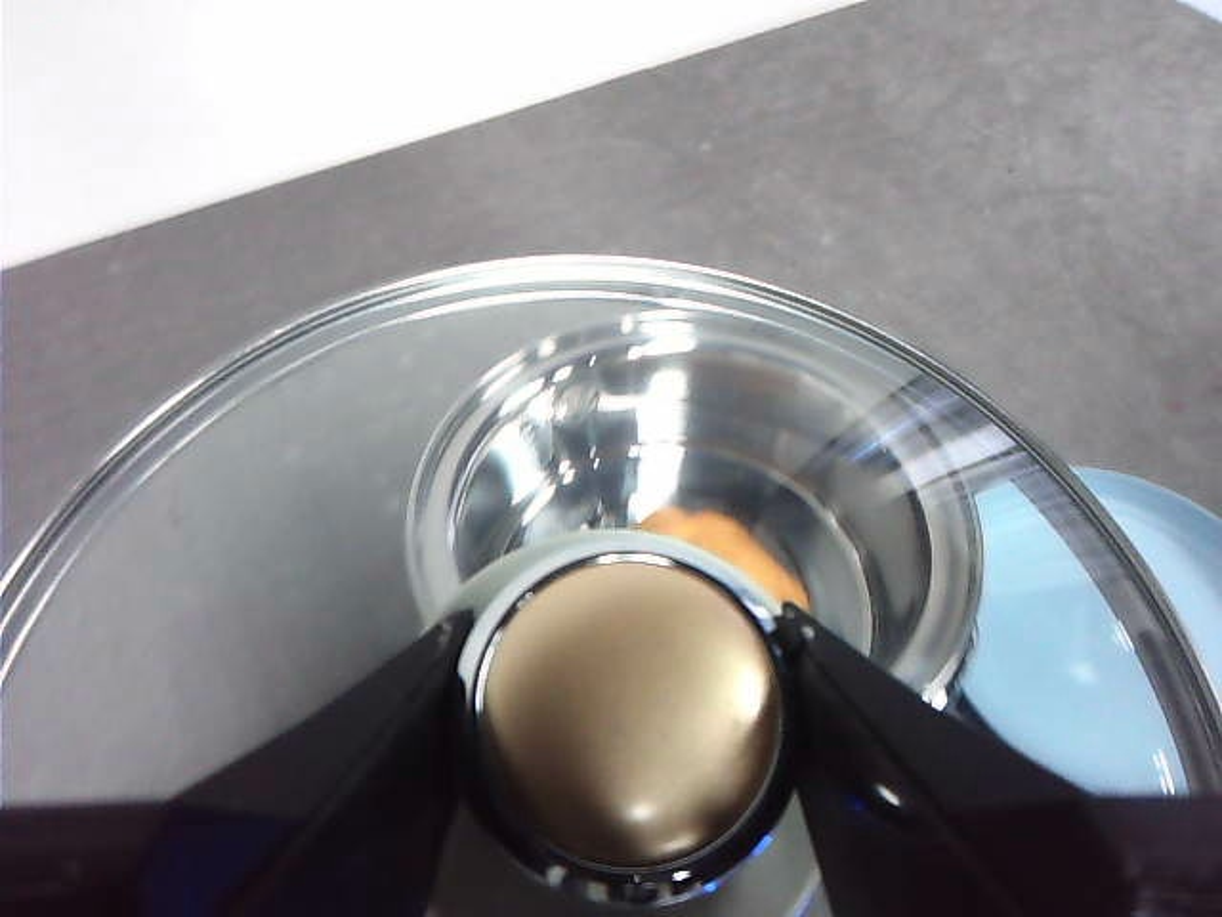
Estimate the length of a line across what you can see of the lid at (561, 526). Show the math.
Real size ≈ 20.1 cm
Endpoints: (42, 531), (1110, 522)
Apparent size = √((1110 - 42)² + (531 - 522)²) = 1068 px
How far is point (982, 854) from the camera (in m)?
0.075
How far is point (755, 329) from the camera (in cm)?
19.0
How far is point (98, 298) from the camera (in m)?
0.643
